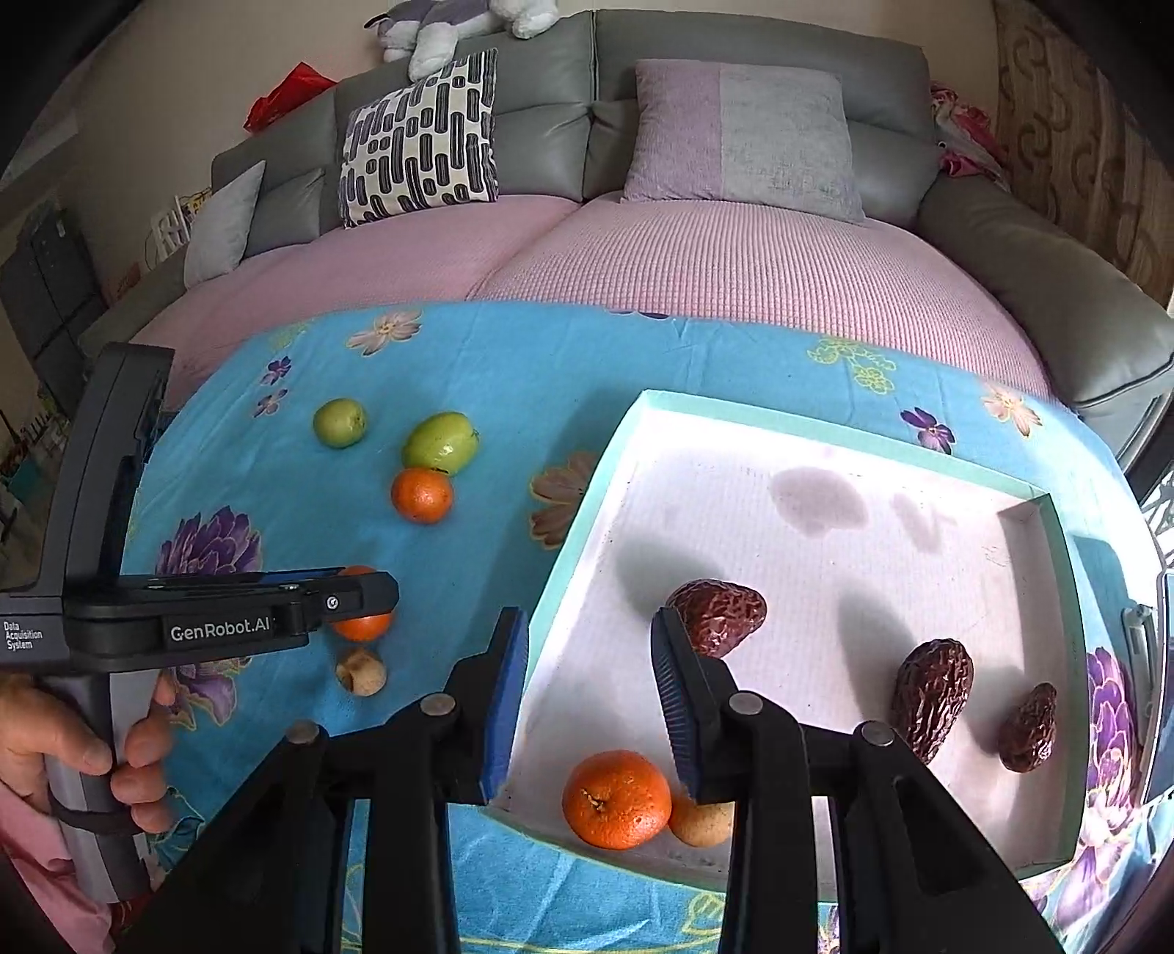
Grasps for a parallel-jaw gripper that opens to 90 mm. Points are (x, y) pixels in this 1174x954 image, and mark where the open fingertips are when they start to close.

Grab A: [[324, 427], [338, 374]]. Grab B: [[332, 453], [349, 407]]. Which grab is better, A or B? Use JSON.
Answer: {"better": "B", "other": "finger_hits_object"}

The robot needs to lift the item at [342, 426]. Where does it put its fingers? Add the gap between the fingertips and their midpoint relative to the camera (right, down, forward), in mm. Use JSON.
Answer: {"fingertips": [[306, 460], [376, 397]], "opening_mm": 75, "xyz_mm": [-184, -59, 302]}

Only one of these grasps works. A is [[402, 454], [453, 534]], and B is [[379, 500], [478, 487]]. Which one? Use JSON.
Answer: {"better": "B", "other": "blocked"}

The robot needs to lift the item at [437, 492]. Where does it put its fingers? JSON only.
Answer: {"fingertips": [[377, 493], [484, 506]]}

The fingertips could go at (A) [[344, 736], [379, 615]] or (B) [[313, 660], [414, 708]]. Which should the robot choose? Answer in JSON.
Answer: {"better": "B", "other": "blocked"}

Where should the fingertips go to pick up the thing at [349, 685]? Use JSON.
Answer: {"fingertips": [[327, 657], [404, 694]]}

